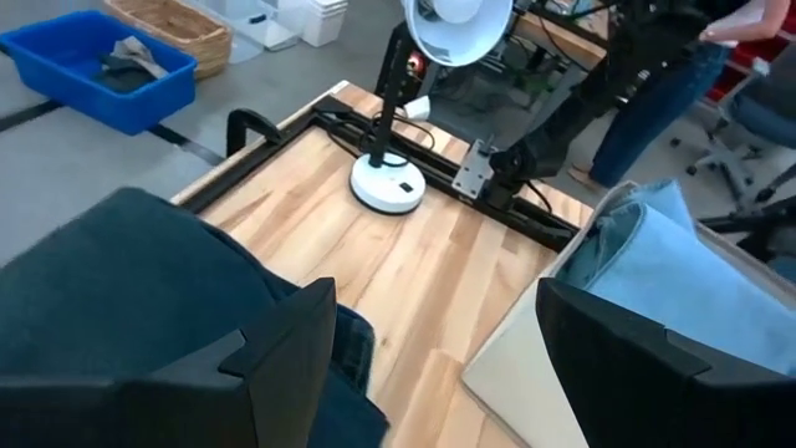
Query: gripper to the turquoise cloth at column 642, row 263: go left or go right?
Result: Right.
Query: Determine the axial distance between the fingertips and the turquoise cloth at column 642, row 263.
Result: 29.8cm.
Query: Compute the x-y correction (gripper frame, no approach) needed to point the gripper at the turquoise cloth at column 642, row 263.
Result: 24.9cm right, then 12.8cm down.
